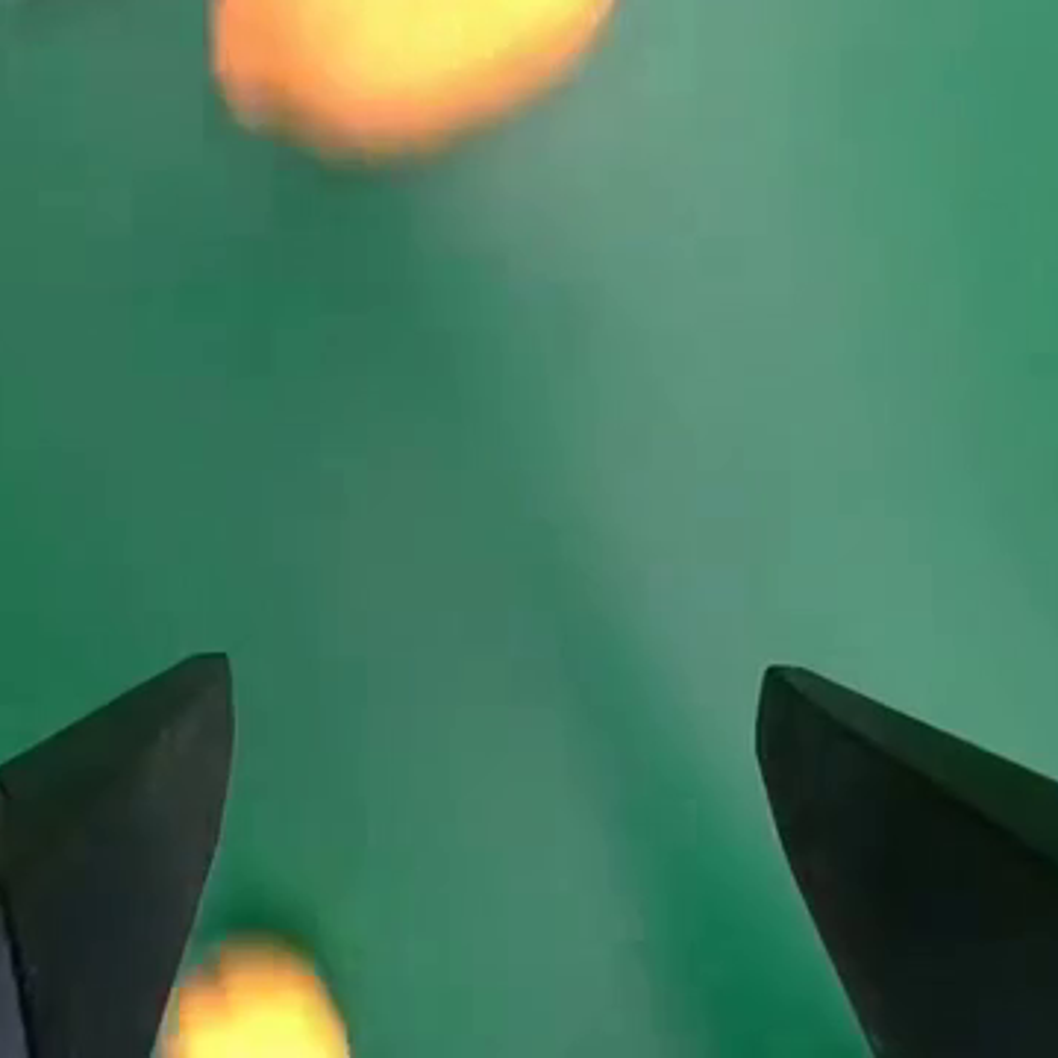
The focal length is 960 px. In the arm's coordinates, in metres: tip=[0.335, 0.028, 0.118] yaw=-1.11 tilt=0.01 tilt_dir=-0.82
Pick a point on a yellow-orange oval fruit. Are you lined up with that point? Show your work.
Yellow-orange oval fruit: at (371, 74)
Spot straight below the gripper: (456, 431)
Error right in the image ≈ -0.017 m
Error up in the image ≈ 0.072 m
Image right, in the arm's axes = (cos(yaw), sin(yaw)) = (cos(-1.11), sin(-1.11)) = (0.445, -0.896)
Image up, in the arm's axes = (-sin(yaw), cos(yaw)) = (0.896, 0.445)
Move = error right * image right + error up * image up = -0.017 * (0.445, -0.896) + 0.072 * (0.896, 0.445) = (0.057, 0.047) m
New position = tip + move = (0.335, 0.028) + (0.057, 0.047) = (0.392, 0.075) m
Distance to move = sqrt(0.057^2 + 0.047^2) = 0.074 m
Lined up (within 0.02 m)? 0.074 >= 0.02, so no
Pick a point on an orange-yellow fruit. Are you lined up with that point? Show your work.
Orange-yellow fruit: at (254, 1009)
Spot straight below the gripper: (456, 431)
Error right in the image ≈ -0.053 m
Error up in the image ≈ -0.154 m
Image right, in the arm's axes = (cos(yaw), sin(yaw)) = (cos(-1.11), sin(-1.11)) = (0.445, -0.896)
Image up, in the arm's axes = (-sin(yaw), cos(yaw)) = (0.896, 0.445)
Move = error right * image right + error up * image up = -0.053 * (0.445, -0.896) + (-0.154) * (0.896, 0.445) = (-0.162, -0.021) m
New position = tip + move = (0.335, 0.028) + (-0.162, -0.021) = (0.173, 0.007) m
Distance to move = sqrt((-0.162)^2 + (-0.021)^2) = 0.163 m
Lined up (within 0.02 m)? 0.163 >= 0.02, so no
